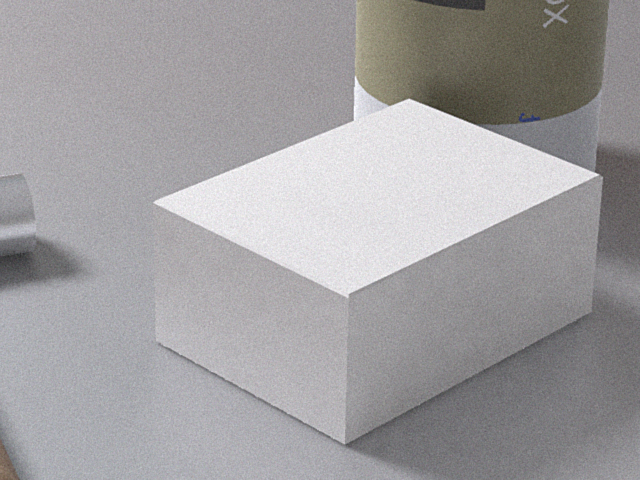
measured depth of the box at x=374, y=264	24.1 inches
point x=460, y=17 range from camera	27.9 inches
depth at point x=290, y=193	25.7 inches
distance from camera to point x=412, y=462	24.1 inches
